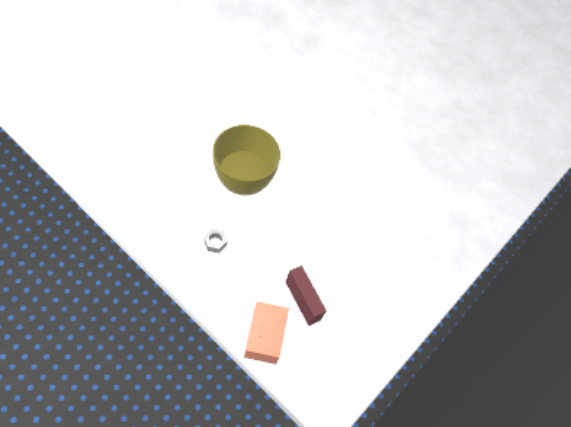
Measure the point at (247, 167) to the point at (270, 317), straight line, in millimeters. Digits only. 282
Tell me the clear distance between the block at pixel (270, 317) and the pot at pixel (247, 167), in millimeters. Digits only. 191
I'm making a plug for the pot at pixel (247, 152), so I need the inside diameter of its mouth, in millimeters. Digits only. 104
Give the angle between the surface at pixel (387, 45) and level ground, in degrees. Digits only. 0
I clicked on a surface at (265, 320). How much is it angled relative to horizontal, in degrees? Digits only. 0
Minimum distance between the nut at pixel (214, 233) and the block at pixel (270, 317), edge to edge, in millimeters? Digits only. 108
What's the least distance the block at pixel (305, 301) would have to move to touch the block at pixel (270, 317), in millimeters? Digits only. 26
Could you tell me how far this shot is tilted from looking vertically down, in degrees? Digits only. 30
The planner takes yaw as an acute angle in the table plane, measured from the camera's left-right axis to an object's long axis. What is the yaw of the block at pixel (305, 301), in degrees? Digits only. 63
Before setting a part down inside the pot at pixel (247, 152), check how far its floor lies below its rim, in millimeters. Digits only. 57
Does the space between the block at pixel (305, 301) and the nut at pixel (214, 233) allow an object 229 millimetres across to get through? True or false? False
